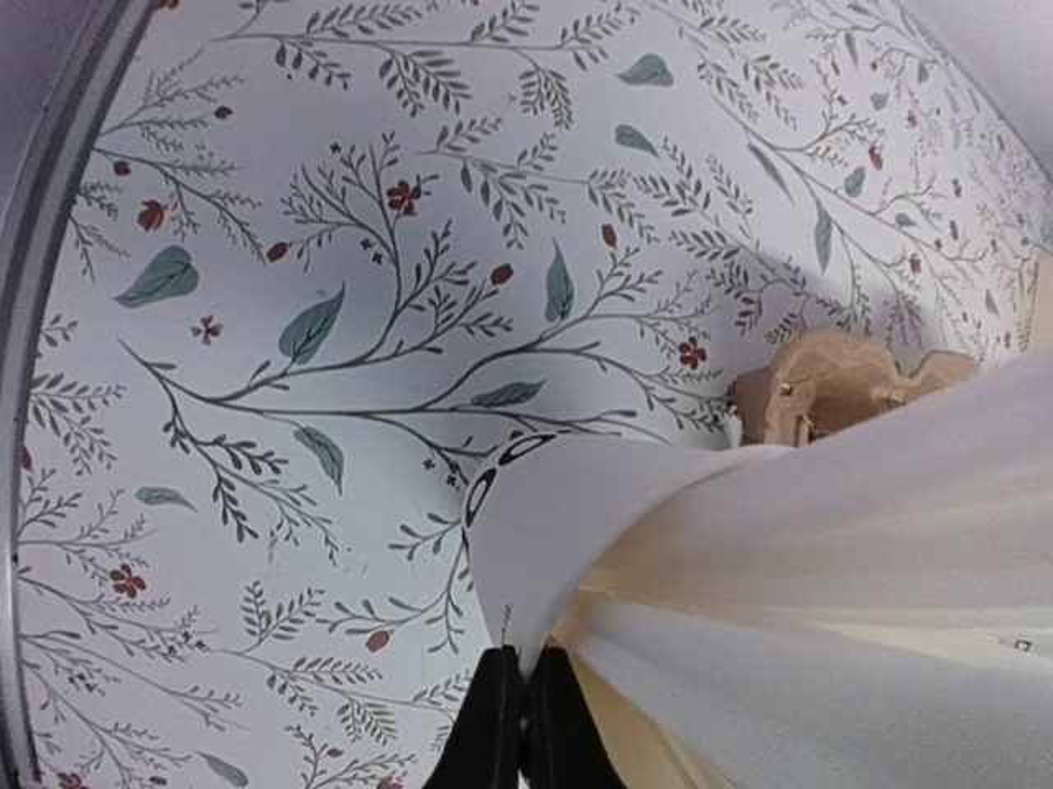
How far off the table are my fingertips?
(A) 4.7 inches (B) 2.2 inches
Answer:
(A)
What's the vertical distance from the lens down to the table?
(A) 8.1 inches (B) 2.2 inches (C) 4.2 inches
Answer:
(A)
